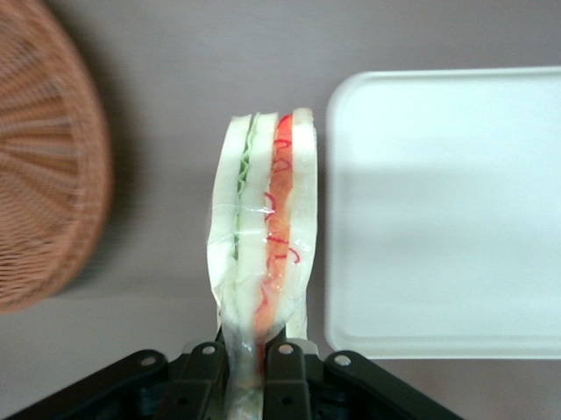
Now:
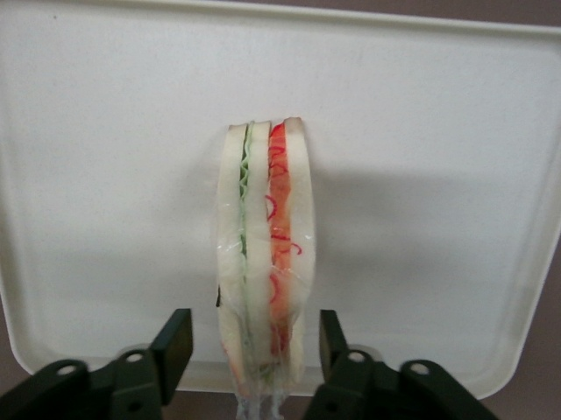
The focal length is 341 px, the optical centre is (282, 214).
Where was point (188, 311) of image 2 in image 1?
on the gripper
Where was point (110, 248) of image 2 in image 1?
[403, 250]
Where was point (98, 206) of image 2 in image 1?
[400, 219]
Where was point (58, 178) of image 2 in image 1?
[373, 201]
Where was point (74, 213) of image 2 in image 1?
[380, 226]
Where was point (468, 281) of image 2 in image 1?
out of view
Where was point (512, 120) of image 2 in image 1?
out of view
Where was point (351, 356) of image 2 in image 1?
on the gripper
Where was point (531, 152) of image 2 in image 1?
out of view
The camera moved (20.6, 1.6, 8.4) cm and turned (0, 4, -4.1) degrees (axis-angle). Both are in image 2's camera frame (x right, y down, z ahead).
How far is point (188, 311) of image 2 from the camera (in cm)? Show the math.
Match in image 1: it moves with the camera, so can't triangulate
Depth by eye ≈ 15.6 cm
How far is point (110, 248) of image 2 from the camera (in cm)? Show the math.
Match in image 1: (403, 250)
Lens distortion: small
Without the rotation = (403, 250) rotated by (0, -4, 4.1) degrees = (374, 257)
Parallax in x = 374 - 110 = 264 px
Pixels from centre = 374 - 282 = 92 px
Depth = (focal length × move right - pixels from centre × move ahead) / parallax = (341 × 20.6 - 92 × 8.4) / 264 = (7024.6 - 772.8) / 264 = 6251.8 / 264 = 23.7 cm
